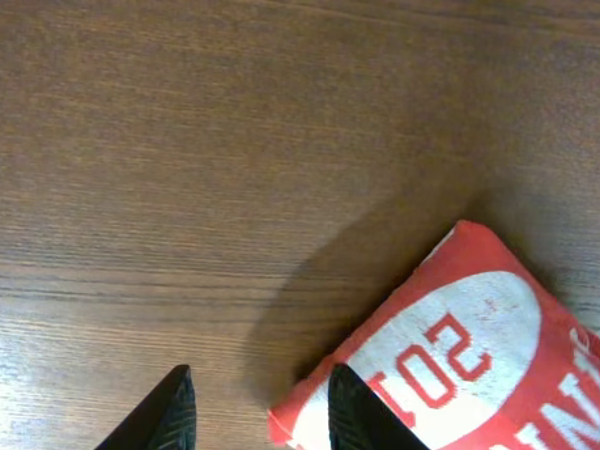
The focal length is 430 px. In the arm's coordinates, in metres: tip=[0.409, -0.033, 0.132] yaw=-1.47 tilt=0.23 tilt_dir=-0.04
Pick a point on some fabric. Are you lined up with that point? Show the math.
Fabric: at (509, 387)
Where the gripper would land: (255, 240)
Gap right in the image ≈ 0.105 m
Gap up in the image ≈ -0.045 m
Image right, in the arm's axes = (cos(yaw), sin(yaw)) = (cos(-1.47), sin(-1.47)) = (0.101, -0.995)
Image up, in the arm's axes = (-sin(yaw), cos(yaw)) = (0.995, 0.101)
Move = gap right × image right + gap up × image up = 0.105 × (0.101, -0.995) + (-0.045) × (0.995, 0.101) = (-0.034, -0.109) m
Goal = tip + move = (0.409, -0.033) + (-0.034, -0.109) = (0.375, -0.142) m
Distance to move = √((-0.034)² + (-0.109)²) = 0.114 m
Lined up (within 0.02 m)? 0.114 ≥ 0.02, so no
